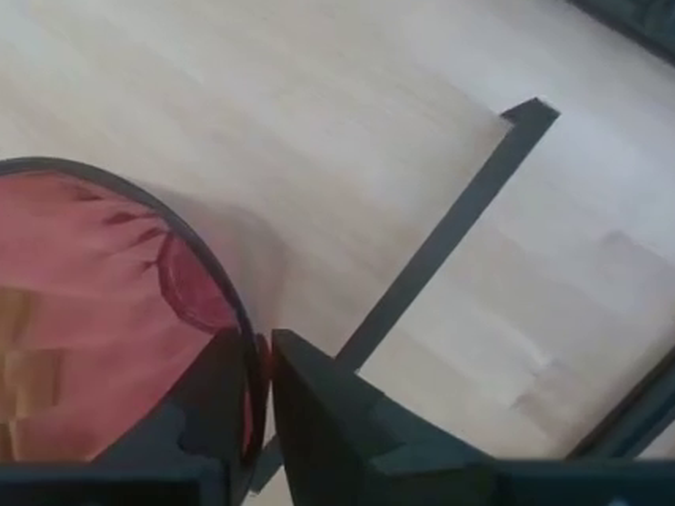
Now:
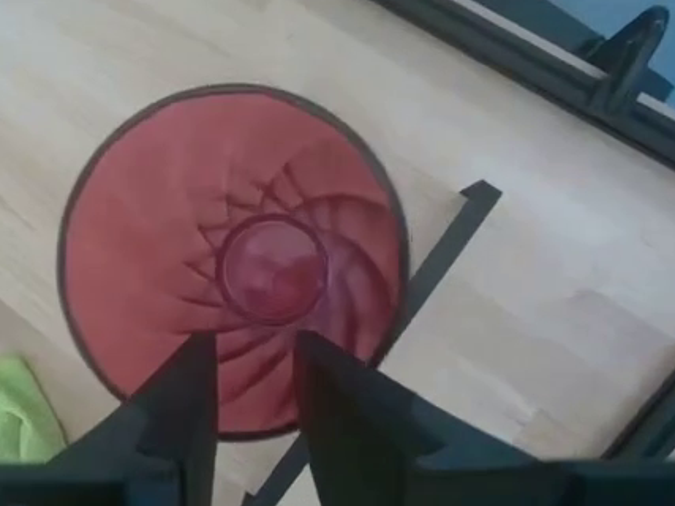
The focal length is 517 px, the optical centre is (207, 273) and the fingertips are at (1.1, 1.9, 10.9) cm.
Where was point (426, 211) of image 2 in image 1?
[461, 140]
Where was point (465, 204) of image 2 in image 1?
[510, 130]
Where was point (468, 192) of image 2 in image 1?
[514, 113]
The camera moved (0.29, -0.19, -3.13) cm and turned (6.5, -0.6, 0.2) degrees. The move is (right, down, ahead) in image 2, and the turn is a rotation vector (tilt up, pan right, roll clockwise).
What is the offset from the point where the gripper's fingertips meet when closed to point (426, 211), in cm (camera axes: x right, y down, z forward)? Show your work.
In image 1: (461, 140)
Lens distortion: small
With the camera's turn undone = (461, 140) rotated by (-6.5, 0.6, -0.2) degrees = (462, 200)
Disparity in x = 462 - 426 = 36 px
Pixels from centre = 462 - 207 = 255 px
Depth = (focal length * move right - pixels from centre * move ahead) / disparity = (517 * 0.29 - 255 * (-3.13)) / 36 = (149.93 - (-798.15)) / 36 = 948.08 / 36 = 26.3 cm
Right of the camera = (x - centre x) * depth / focal length = (426 - 207) * 26.3 / 517 = 11.1 cm
Down from the camera = (y - centre y) * depth / focal length = (211 - 273) * 26.3 / 517 = -3.2 cm
Offset = (right, down, depth) - fingertips = (11.1, -3.2, 26.3) - (1.1, 1.9, 10.9) = (10.0, -5.1, 15.4) cm
Would the fingertips close on that exact spot? no
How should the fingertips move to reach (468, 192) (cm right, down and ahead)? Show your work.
In image 1: (514, 113)
Lens distortion: small
With the camera's turn undone = (514, 113) rotated by (-6.5, 0.6, -0.2) degrees = (512, 174)
Disparity in x = 512 - 468 = 44 px
Pixels from centre = 512 - 207 = 305 px
Depth = (focal length * move right - pixels from centre * move ahead) / disparity = (517 * 0.29 - 305 * (-3.13)) / 44 = (149.93 - (-954.65)) / 44 = 1104.58 / 44 = 25.1 cm
Right of the camera ~ 12.9 cm
Down from the camera ~ -3.9 cm
Offset = (right, down, depth) - fingertips = (12.9, -3.9, 25.1) - (1.1, 1.9, 10.9) = (11.8, -5.8, 14.2) cm
Would the fingertips close on that exact spot? no
